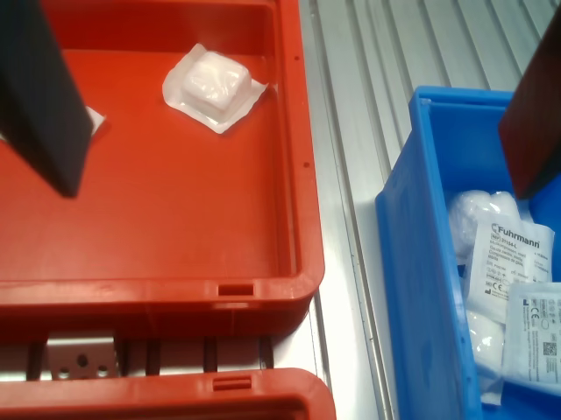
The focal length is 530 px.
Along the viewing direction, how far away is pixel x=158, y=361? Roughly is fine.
Its depth is about 38 centimetres.

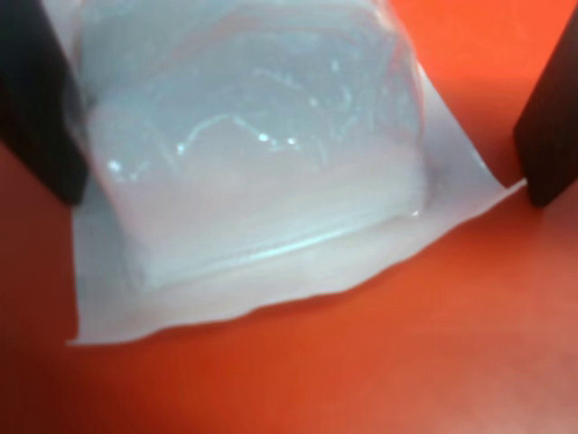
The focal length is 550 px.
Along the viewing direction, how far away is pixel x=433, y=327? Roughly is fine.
Its depth is about 9 centimetres.

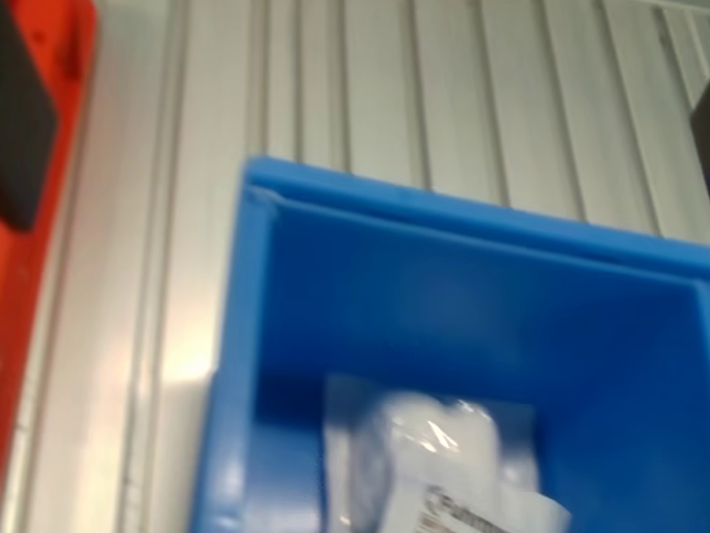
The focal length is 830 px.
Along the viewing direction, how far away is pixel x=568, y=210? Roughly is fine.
Its depth is about 42 centimetres.

